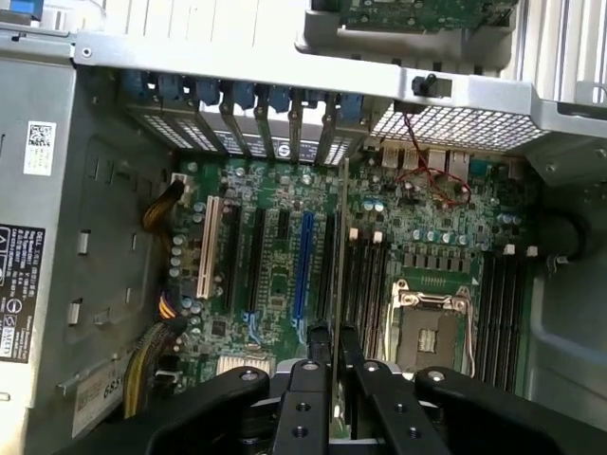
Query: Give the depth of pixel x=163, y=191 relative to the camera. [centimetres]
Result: 31.0 cm.
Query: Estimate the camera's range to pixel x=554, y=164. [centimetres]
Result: 26.3 cm.
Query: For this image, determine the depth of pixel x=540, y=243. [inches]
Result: 12.9 in.
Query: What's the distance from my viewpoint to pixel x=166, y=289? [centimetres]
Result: 29.7 cm.
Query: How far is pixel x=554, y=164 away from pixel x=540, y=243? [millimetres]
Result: 93 mm.
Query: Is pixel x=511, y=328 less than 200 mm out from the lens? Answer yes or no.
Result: No.
